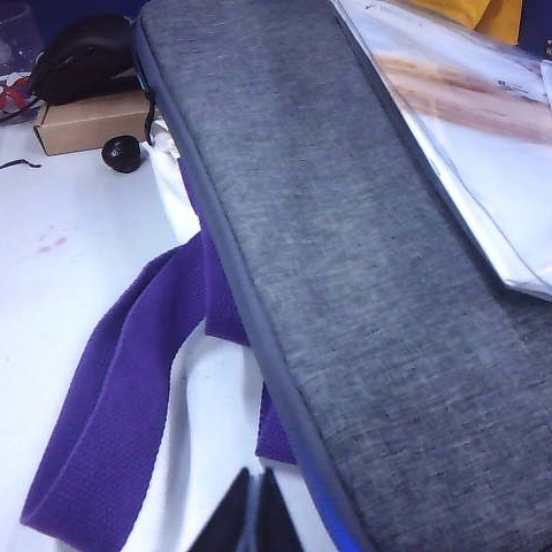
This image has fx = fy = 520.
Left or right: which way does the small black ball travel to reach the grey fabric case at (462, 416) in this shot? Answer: right
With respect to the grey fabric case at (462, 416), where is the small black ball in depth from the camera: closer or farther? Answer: farther
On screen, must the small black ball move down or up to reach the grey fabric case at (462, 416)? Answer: down
